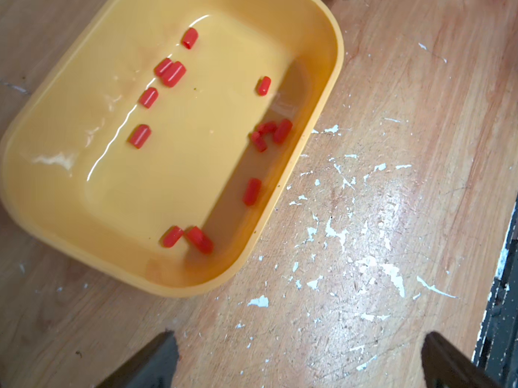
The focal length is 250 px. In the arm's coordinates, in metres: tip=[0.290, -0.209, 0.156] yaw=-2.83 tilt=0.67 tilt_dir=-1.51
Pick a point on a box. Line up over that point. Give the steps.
Box: pixel (335, 64)
Where the gripper would land: (265, 290)
Error right in the picture ≈ 0.048 m
Error up in the picture ≈ 0.176 m
Picture right, in the arm's axes = (cos(yaw), sin(yaw)) = (cos(-2.83), sin(-2.83)) = (-0.952, -0.307)
Picture up, in the arm's axes = (-sin(yaw), cos(yaw)) = (0.307, -0.952)
Move = error right × picture right + error up × picture up = 0.048 × (-0.952, -0.307) + 0.176 × (0.307, -0.952) = (0.008, -0.182) m
Goal = tip + move = (0.290, -0.209) + (0.008, -0.182) = (0.298, -0.391) m
Distance to move = √(0.008² + (-0.182)²) = 0.182 m
Lined up before the move (within 0.02 m)? 0.182 ≥ 0.02, so no
